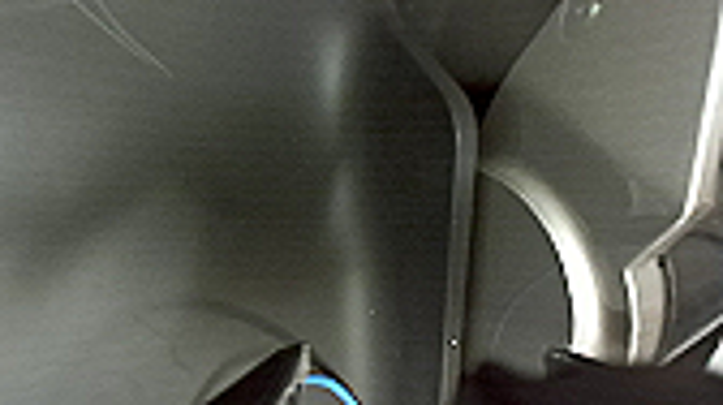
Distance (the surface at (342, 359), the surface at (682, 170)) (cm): 15.6
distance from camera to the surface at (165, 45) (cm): 13.6
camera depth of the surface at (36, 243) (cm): 12.7
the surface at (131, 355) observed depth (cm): 14.6
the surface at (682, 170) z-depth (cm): 10.6
